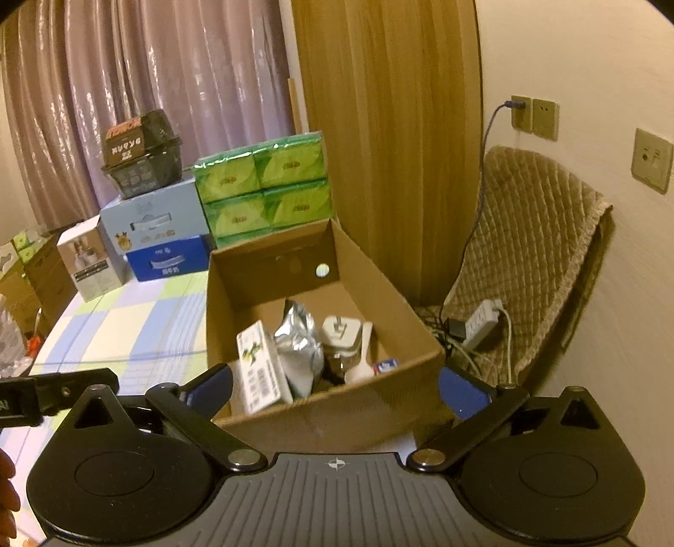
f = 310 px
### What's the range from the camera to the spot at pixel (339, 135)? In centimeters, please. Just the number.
72.7

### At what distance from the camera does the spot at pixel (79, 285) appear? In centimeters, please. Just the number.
61.8

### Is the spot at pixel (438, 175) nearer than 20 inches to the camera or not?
Nope.

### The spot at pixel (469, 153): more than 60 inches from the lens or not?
Nope.

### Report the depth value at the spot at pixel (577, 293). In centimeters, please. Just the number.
51.1

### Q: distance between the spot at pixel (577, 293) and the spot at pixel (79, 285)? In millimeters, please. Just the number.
1168

